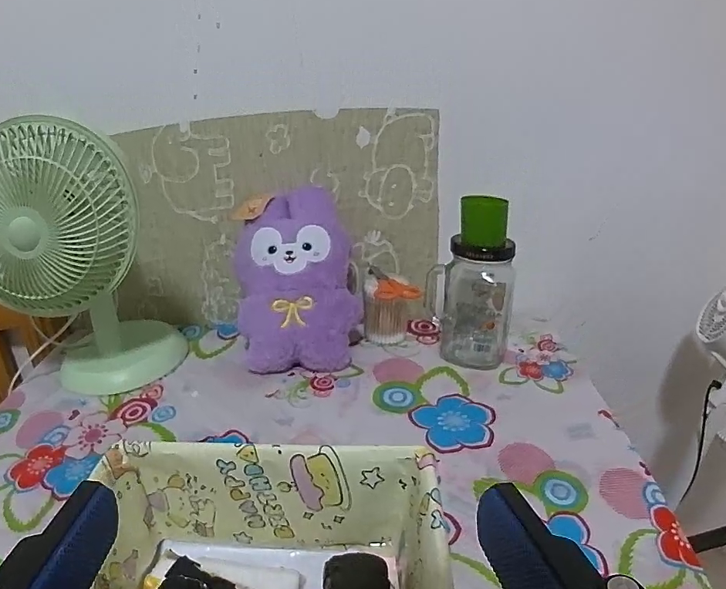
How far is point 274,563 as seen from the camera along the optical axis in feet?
0.88

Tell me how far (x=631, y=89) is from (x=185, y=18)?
0.60 meters

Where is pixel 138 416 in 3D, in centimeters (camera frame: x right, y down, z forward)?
(-23.2, 12.4, 44.1)

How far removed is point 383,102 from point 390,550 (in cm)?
49.4

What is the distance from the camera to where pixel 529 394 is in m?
0.48

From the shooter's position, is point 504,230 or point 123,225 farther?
point 504,230

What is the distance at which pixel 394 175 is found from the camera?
0.59 meters

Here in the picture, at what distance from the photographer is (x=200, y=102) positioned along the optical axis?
1.789 ft

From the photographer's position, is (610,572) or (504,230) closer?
(610,572)

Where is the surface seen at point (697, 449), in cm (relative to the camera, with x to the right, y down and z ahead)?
(55.4, 22.2, 60.2)

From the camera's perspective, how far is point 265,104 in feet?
1.81

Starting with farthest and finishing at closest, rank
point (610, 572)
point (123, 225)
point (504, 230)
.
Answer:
point (504, 230), point (123, 225), point (610, 572)

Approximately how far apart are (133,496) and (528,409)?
37.0 centimetres

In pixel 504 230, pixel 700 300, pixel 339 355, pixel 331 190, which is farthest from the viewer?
pixel 700 300

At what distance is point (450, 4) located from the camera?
1.688 ft

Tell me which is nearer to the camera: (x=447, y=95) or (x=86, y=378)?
(x=86, y=378)

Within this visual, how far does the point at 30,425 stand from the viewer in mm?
412

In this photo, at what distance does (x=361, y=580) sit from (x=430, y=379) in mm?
301

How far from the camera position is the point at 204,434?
0.41 meters

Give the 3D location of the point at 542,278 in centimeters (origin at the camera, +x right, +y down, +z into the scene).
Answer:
(25.7, -2.8, 64.6)

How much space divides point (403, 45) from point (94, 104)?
408mm

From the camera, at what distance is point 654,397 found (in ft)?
2.38
